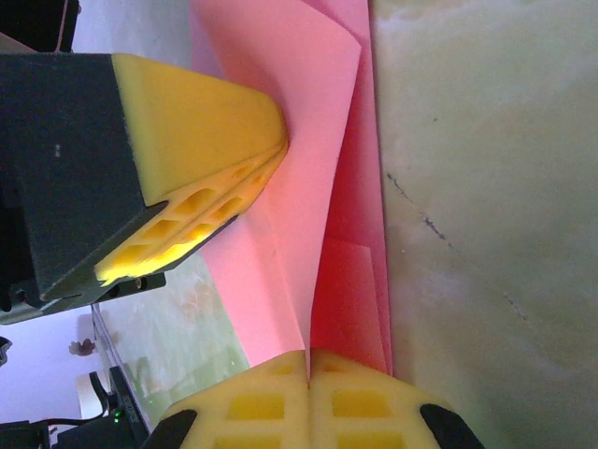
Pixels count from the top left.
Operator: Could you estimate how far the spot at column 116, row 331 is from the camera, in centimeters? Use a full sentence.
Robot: The camera sees the spot at column 116, row 331 at a depth of 42 cm.
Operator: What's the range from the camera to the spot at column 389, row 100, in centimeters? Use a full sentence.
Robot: Measured from the camera, the spot at column 389, row 100 is 7 cm away.
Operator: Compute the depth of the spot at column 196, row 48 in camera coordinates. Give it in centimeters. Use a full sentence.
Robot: The spot at column 196, row 48 lies at roughly 14 cm from the camera.
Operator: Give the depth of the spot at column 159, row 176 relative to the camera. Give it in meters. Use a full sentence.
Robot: Relative to the camera, the spot at column 159, row 176 sits at a depth of 0.08 m.
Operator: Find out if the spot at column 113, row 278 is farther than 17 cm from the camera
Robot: No
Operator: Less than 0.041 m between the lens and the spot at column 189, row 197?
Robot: No
